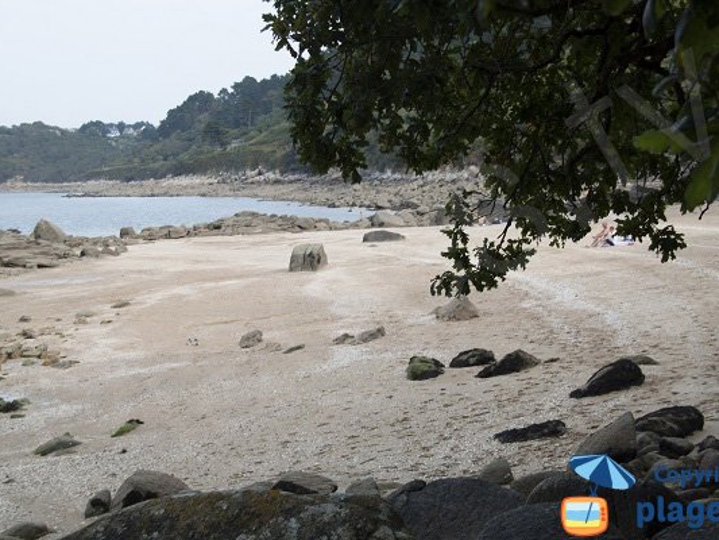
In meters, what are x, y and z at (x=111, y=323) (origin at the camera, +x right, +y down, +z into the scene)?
(-5.60, 1.20, 17.68)

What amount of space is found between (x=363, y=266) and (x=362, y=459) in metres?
16.3

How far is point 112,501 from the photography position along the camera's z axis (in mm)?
6771

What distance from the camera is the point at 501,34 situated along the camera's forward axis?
5.28 metres

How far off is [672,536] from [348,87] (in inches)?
126

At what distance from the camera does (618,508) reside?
11.9 ft

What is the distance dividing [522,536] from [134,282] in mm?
21743

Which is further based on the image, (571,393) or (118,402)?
(118,402)

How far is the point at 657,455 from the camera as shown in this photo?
5.25m

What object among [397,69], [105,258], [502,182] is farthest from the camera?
[105,258]

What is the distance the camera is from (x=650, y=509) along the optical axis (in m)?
3.61

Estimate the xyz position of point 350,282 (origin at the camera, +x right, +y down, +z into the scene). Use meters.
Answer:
(-0.25, 0.34, 20.95)

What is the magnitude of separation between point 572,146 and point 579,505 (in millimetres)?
2856

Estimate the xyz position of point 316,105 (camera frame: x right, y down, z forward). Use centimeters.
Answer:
(-28, -107, 508)

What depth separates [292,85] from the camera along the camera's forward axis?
485 cm

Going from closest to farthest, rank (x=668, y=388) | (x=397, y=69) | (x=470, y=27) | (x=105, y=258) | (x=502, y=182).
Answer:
(x=470, y=27) → (x=397, y=69) → (x=502, y=182) → (x=668, y=388) → (x=105, y=258)

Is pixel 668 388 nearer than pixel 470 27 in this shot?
No

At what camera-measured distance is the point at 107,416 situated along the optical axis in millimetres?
10948

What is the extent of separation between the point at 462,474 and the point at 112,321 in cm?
1291

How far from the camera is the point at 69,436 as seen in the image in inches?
390

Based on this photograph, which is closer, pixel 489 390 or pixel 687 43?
pixel 687 43

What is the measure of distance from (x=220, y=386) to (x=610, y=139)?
7893 mm

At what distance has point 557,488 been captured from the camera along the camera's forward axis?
407cm
